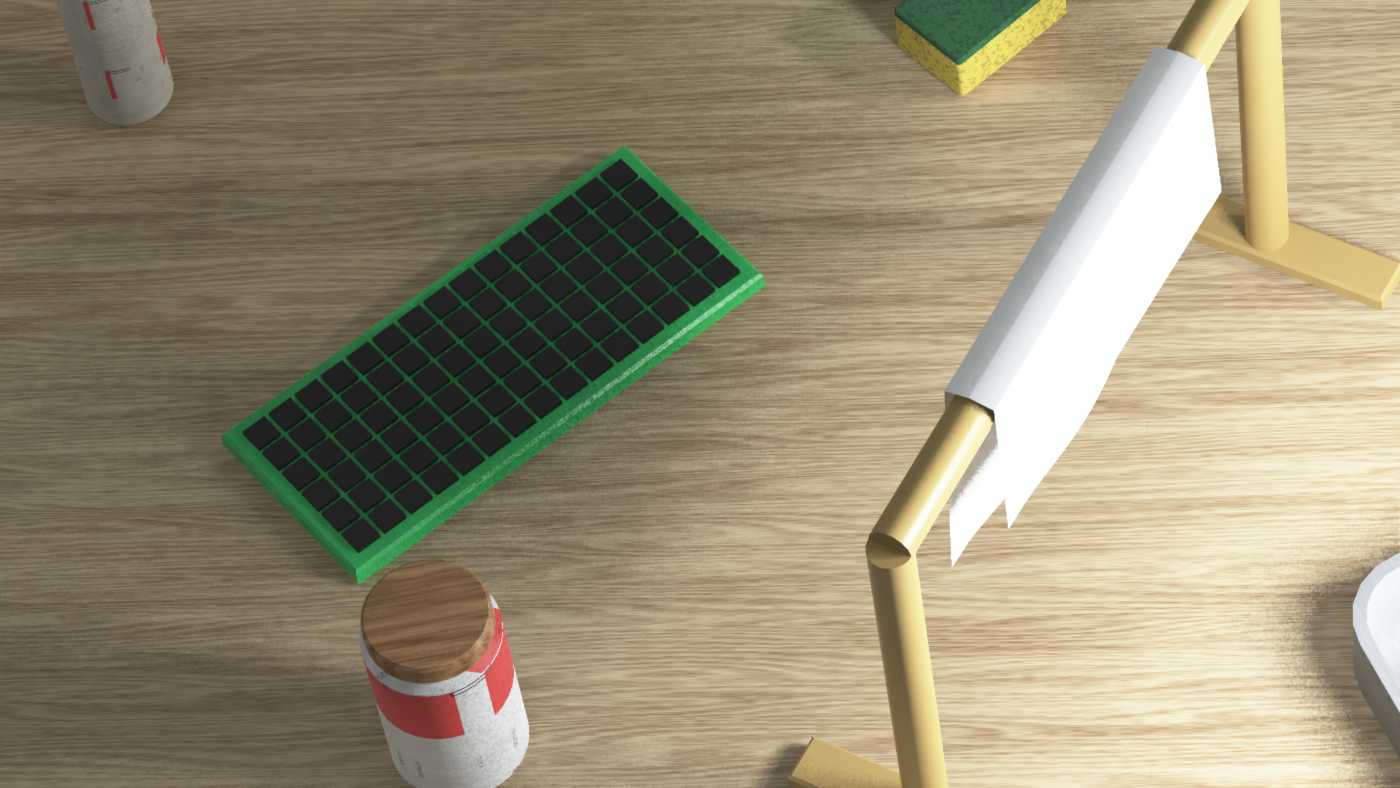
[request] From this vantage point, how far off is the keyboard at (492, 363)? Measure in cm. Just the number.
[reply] 342
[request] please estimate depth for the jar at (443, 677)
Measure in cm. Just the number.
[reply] 317
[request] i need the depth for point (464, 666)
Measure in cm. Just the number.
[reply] 317
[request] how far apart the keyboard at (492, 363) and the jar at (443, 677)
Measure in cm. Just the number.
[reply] 30
